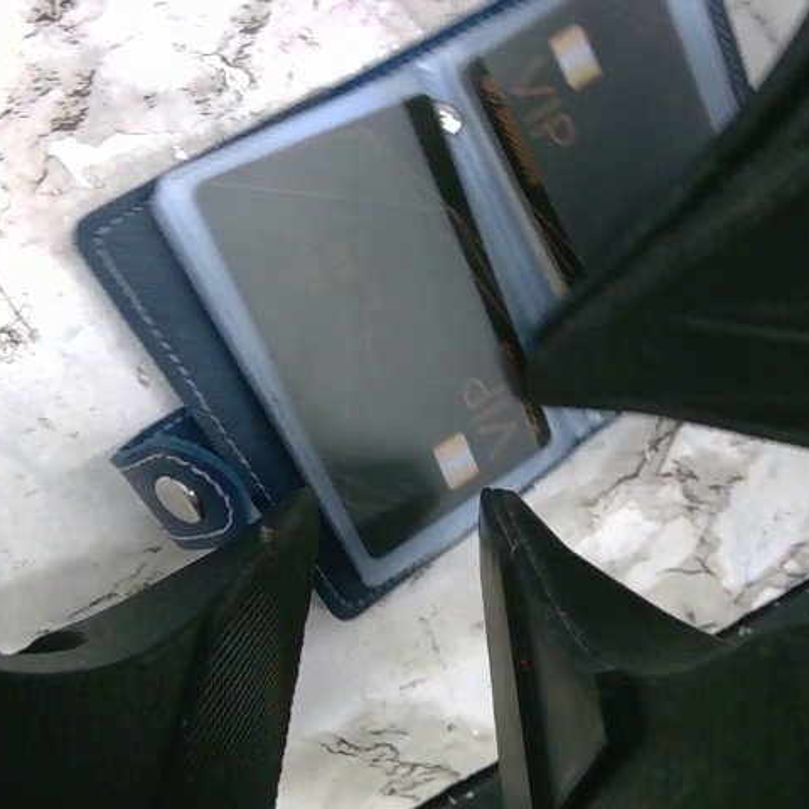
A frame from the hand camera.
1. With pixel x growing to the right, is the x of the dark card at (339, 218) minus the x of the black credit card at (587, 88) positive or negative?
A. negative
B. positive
A.
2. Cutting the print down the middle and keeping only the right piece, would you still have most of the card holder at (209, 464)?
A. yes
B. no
B.
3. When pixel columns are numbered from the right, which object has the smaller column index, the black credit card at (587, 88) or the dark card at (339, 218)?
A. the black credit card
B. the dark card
A.
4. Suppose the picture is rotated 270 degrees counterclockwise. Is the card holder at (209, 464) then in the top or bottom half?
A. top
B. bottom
A.
